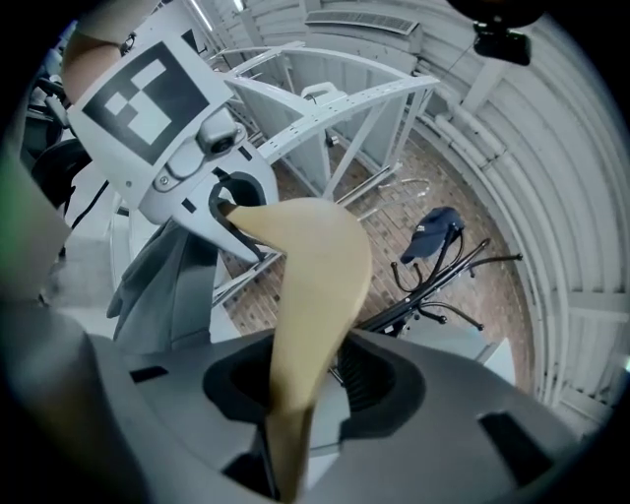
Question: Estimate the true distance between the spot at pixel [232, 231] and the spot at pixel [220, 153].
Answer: 0.07 m

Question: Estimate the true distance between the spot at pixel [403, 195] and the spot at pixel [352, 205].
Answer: 0.35 m

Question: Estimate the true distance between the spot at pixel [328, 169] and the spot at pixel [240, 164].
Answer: 0.50 m

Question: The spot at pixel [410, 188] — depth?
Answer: 0.87 m

